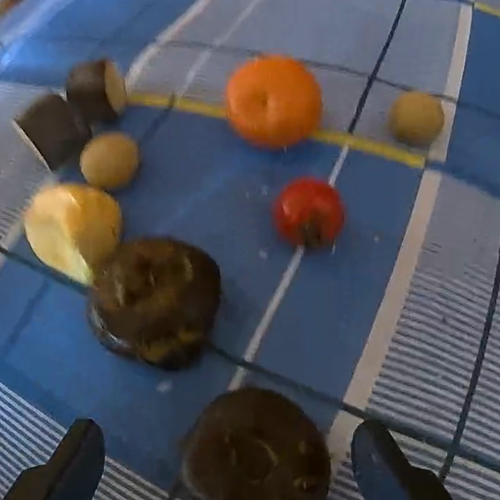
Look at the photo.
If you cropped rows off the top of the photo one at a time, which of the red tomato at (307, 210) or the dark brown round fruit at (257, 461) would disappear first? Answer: the red tomato
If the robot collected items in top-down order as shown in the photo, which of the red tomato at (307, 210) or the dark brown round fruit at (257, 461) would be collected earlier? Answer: the red tomato
